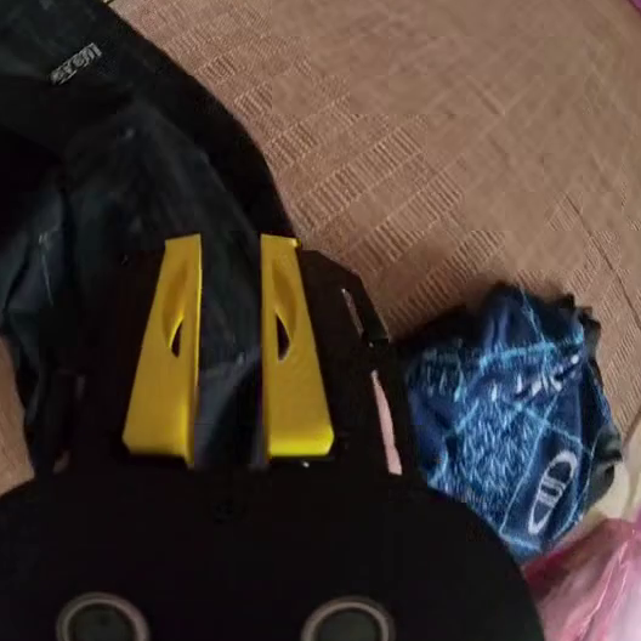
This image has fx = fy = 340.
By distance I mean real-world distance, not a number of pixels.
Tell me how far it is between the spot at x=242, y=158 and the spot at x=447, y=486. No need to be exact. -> 37 cm
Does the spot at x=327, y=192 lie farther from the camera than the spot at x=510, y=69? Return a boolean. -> false
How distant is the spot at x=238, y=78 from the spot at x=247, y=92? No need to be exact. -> 3 cm
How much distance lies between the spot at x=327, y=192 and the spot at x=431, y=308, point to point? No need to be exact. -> 16 cm
